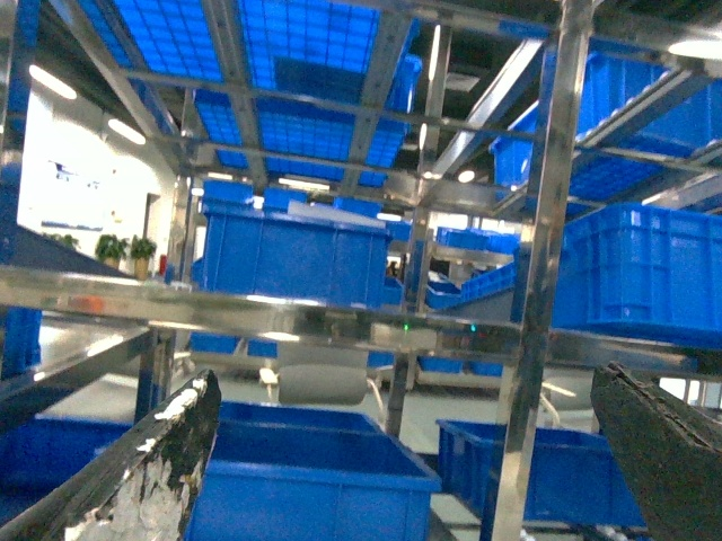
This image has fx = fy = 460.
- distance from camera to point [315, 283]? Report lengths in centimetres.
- approx. 82.9 cm
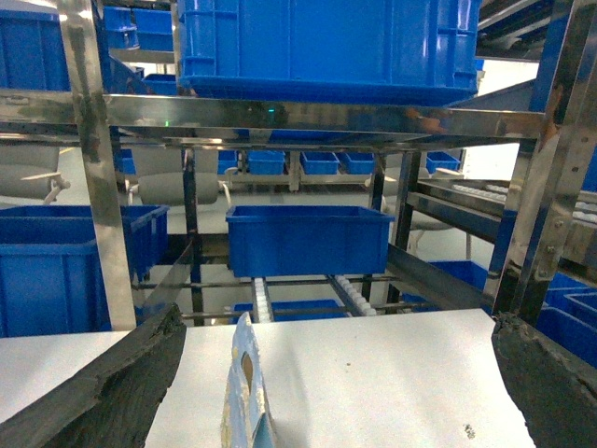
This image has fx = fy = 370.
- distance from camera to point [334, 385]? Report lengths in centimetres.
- approx. 50.7 cm
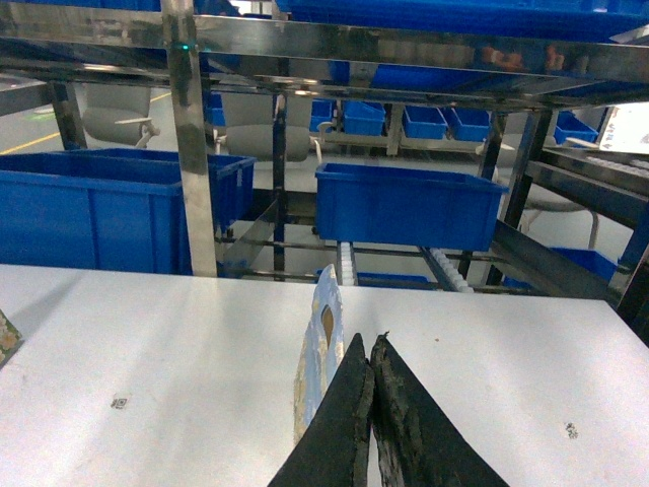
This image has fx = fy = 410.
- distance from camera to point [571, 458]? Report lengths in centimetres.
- approx. 39.1 cm
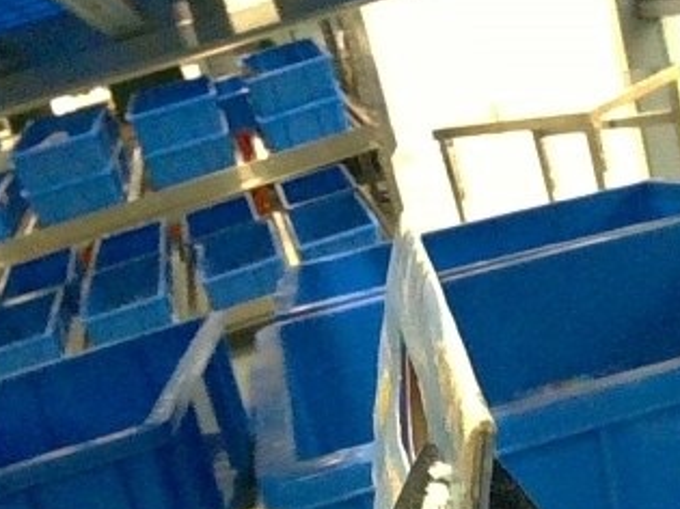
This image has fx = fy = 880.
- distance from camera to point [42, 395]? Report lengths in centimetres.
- approx. 98.2 cm
